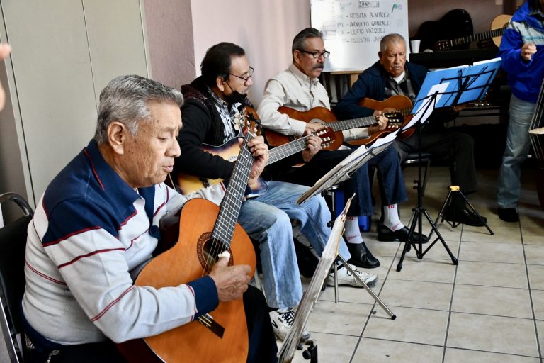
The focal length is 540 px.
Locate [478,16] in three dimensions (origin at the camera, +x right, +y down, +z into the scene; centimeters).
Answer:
(231, -185, 604)

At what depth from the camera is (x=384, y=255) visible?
10.4ft

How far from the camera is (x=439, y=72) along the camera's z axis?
2.79m

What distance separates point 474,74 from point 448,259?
41.5 inches

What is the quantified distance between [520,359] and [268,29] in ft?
9.48

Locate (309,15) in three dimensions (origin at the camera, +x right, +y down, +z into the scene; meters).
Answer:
(0.35, -1.56, 5.09)

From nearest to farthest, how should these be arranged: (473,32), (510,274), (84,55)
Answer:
(84,55) → (510,274) → (473,32)

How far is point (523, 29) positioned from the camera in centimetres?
343

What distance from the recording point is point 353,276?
269 centimetres

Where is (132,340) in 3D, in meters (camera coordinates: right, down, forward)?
(-0.32, 0.36, 1.22)

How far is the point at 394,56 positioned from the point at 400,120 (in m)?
0.47

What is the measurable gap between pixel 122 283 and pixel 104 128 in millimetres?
383

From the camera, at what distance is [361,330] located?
230 cm

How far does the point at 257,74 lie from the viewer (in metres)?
3.84

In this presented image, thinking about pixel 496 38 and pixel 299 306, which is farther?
pixel 496 38

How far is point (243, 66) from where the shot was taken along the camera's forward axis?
2529 millimetres

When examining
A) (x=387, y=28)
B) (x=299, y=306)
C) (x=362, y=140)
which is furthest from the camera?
(x=387, y=28)

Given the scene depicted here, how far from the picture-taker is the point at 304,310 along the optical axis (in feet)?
3.34

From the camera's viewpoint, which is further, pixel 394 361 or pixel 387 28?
pixel 387 28

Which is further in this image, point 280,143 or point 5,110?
point 280,143

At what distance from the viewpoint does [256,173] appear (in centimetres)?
210

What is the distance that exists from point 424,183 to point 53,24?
242cm

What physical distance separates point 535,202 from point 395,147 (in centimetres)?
137
